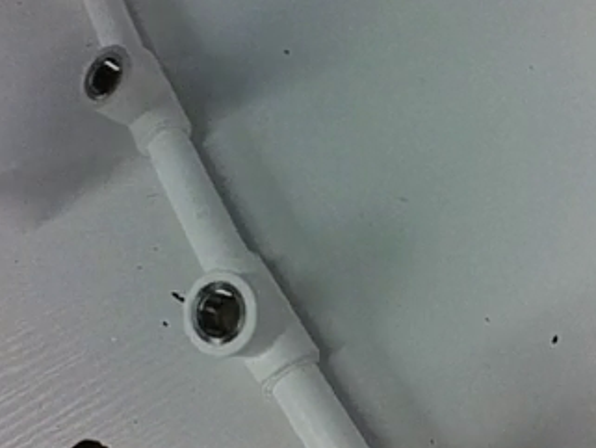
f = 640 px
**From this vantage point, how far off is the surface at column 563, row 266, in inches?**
13.1in.

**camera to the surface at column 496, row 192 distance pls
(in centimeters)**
35.6cm.

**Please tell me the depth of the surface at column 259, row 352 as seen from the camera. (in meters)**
0.284m.

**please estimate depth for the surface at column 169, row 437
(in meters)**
0.309m.

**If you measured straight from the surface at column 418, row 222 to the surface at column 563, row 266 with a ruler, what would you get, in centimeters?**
8.5cm.

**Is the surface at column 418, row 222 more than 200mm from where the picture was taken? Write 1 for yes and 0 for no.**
1

